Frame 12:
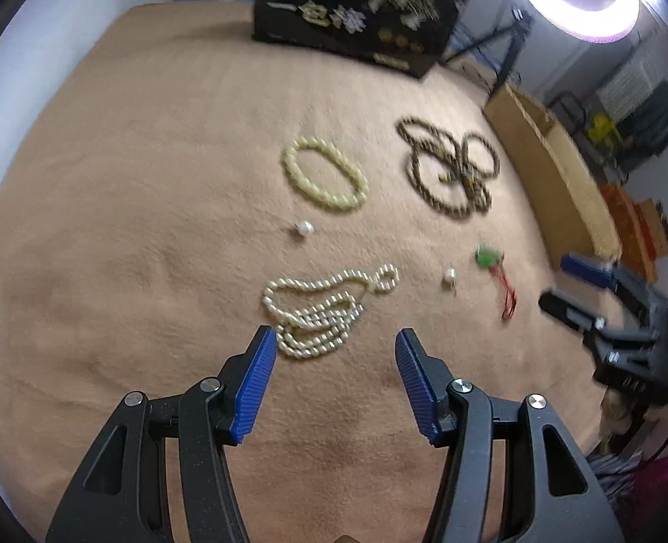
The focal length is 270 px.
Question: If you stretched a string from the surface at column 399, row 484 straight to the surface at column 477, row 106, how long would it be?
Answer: 46.4 centimetres.

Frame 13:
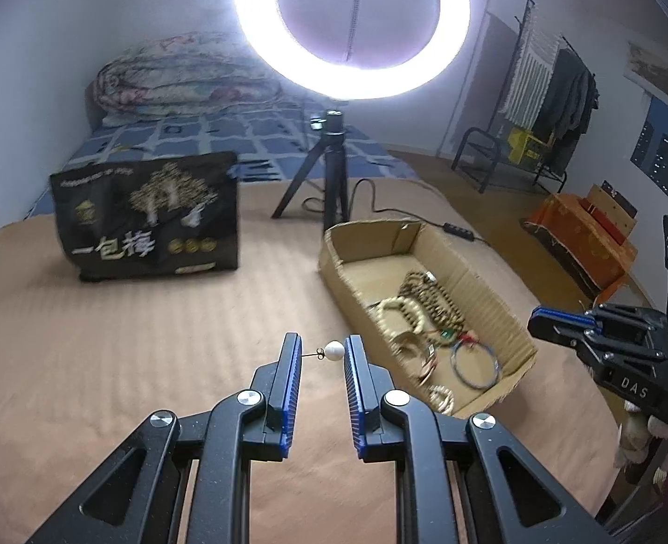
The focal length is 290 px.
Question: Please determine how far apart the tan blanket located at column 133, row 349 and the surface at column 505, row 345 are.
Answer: 43.0 centimetres.

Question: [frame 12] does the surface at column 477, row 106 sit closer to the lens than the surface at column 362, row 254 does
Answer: No.

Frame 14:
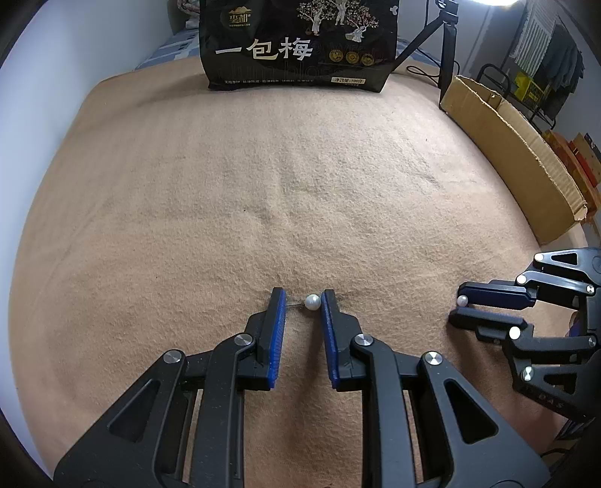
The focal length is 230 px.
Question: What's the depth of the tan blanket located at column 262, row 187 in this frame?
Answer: 15.8 centimetres.

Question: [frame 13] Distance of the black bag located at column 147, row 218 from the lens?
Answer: 26.9 centimetres.

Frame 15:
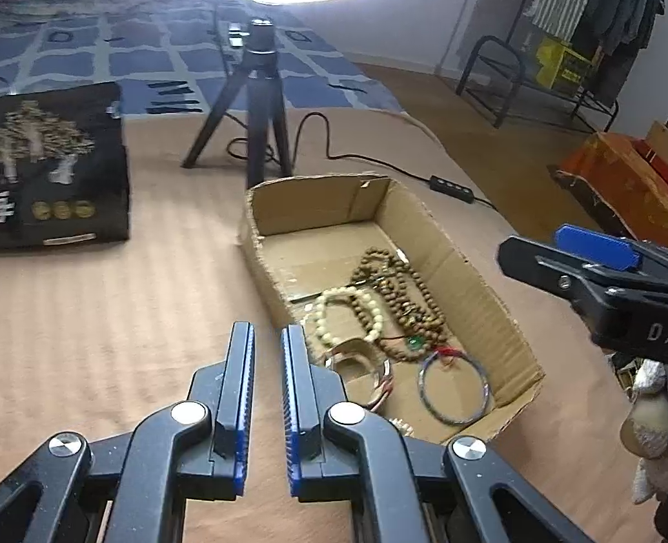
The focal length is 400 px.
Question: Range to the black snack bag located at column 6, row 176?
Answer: 23.5 centimetres.

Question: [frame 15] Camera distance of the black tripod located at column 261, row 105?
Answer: 32.5 centimetres.

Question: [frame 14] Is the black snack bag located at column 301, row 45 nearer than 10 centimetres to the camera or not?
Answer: No.

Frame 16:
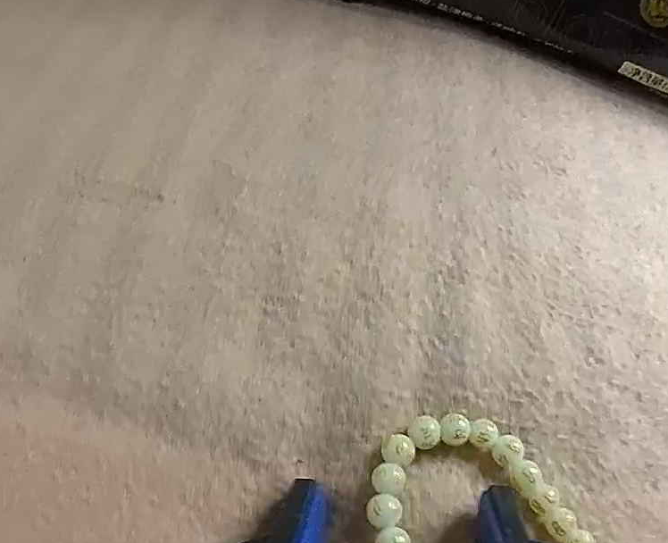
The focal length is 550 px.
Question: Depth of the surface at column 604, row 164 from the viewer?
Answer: 18.8 centimetres.

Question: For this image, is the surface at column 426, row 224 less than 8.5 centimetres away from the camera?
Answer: No.

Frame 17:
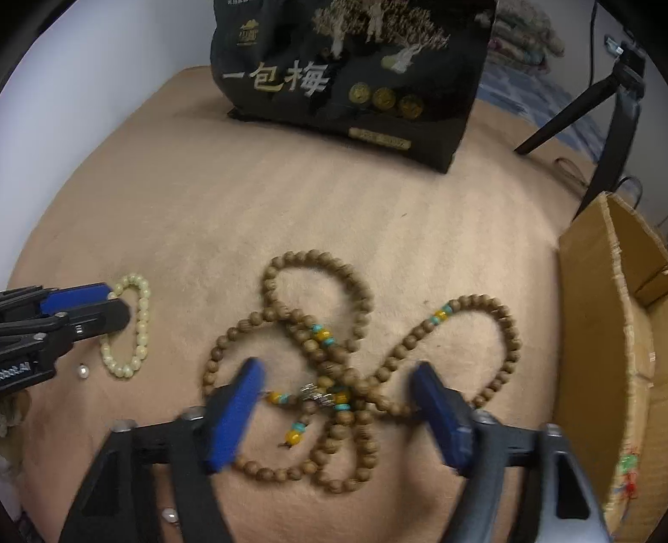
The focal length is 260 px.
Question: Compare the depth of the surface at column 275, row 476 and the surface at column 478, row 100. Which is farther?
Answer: The surface at column 478, row 100.

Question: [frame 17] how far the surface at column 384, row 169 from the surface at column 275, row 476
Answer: 19.5 centimetres.

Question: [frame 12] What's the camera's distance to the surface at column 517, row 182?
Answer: 26.5 centimetres.

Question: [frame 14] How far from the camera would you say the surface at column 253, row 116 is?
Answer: 20.1 centimetres.

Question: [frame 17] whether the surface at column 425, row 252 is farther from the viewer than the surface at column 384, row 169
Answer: No.

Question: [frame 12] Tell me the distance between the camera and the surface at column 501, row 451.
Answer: 15.6 centimetres.

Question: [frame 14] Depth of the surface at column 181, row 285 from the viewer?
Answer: 12.0 centimetres.

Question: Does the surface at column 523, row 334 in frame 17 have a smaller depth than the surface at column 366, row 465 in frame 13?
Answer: Yes.

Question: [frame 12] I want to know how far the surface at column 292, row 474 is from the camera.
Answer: 12.0 centimetres.

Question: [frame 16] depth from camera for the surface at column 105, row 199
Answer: 14.7 centimetres.

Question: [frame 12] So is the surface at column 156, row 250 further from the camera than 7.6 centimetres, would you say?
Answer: Yes.

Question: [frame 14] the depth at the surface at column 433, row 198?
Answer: 17.0 centimetres.

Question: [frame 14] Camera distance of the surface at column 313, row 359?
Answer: 11.0 centimetres.

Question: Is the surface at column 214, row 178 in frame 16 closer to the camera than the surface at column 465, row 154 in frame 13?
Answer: Yes.

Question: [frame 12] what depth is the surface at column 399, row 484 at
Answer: 13.1 centimetres.

